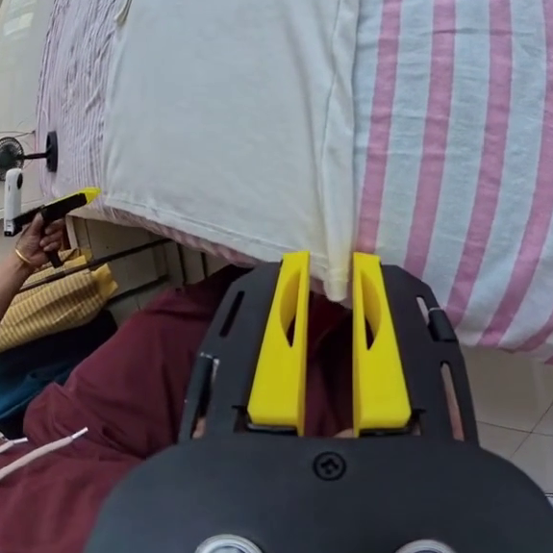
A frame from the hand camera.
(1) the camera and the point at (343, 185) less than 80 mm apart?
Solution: nope
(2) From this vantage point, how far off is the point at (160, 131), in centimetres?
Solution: 37.7 cm or so.
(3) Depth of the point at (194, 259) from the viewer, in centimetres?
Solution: Close to 172.2 cm.
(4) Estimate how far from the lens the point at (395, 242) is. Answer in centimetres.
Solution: Roughly 20.6 cm.
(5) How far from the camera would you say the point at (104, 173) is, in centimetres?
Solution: 59.3 cm or so.
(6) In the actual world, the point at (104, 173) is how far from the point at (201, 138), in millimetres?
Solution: 448 mm
